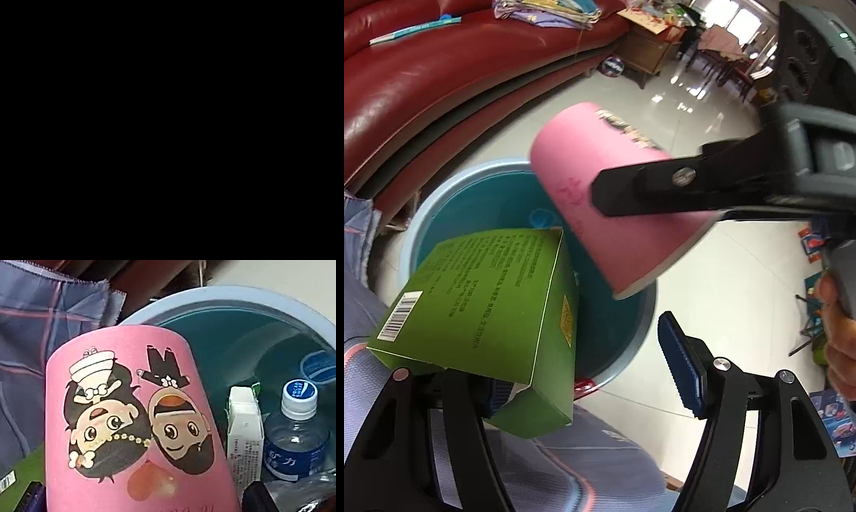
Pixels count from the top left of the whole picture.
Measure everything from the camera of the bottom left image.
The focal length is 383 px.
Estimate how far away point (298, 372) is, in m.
0.31
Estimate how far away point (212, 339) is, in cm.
28.1
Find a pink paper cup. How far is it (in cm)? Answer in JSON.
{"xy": [141, 484], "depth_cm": 9.2}
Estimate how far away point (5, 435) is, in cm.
31.0
